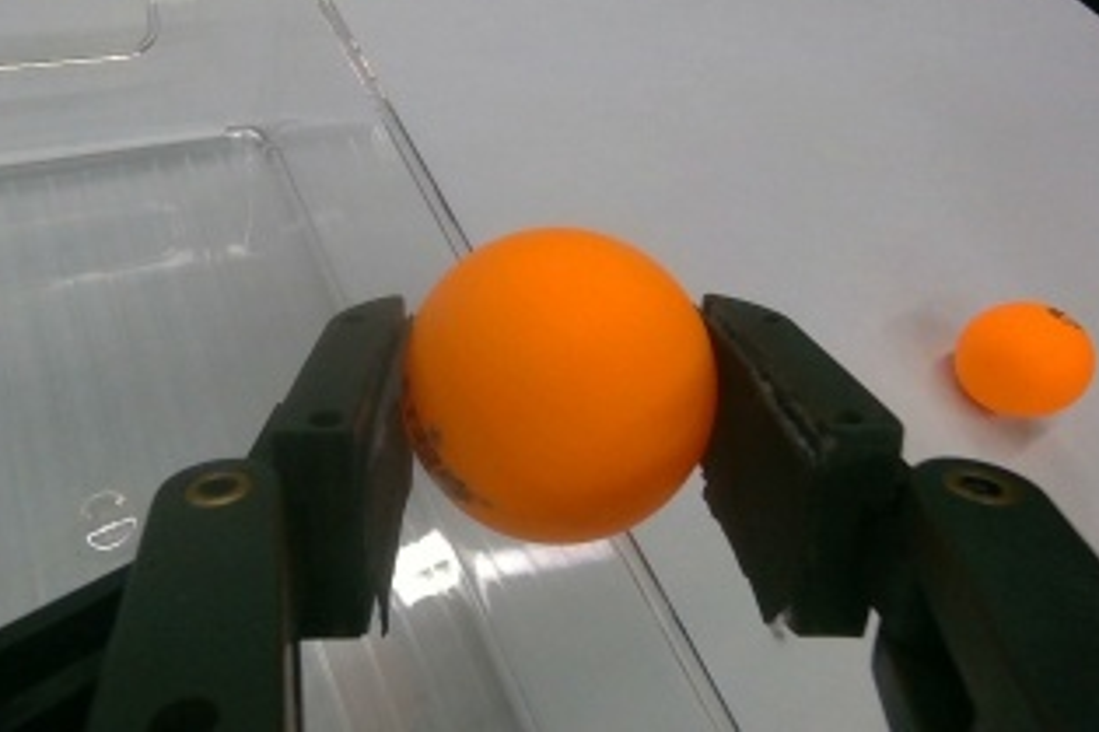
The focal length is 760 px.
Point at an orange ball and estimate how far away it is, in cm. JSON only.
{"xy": [558, 408], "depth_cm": 7.2}
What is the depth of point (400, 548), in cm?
19.3
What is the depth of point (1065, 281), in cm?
33.0
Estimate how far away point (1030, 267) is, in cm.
32.9
